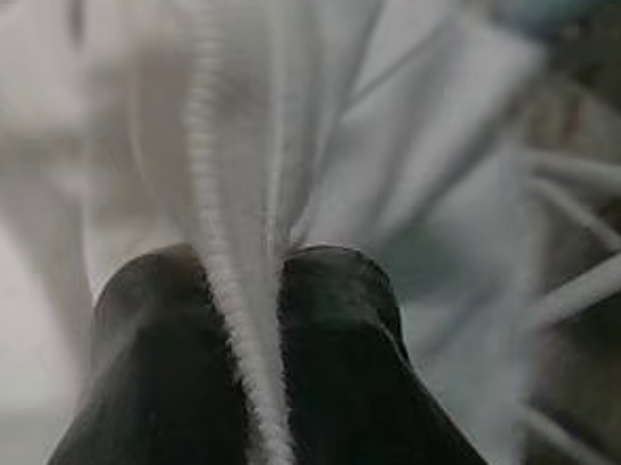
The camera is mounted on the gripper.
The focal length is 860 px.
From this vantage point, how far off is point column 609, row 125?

Approximately 1028mm

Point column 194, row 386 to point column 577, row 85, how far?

Approximately 1020mm

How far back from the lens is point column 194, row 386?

Approximately 64mm

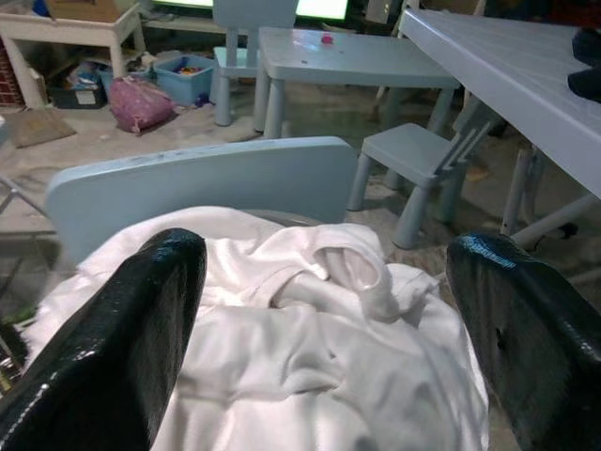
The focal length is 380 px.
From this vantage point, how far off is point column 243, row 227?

Approximately 397mm

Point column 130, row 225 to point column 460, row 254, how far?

Approximately 390mm

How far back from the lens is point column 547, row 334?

Approximately 64mm

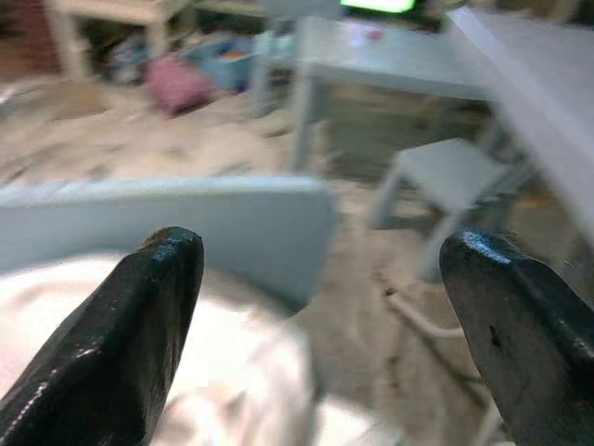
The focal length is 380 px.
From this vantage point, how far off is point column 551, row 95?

Approximately 360mm

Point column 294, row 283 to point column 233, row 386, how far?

Approximately 192mm

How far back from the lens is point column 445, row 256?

Approximately 101mm

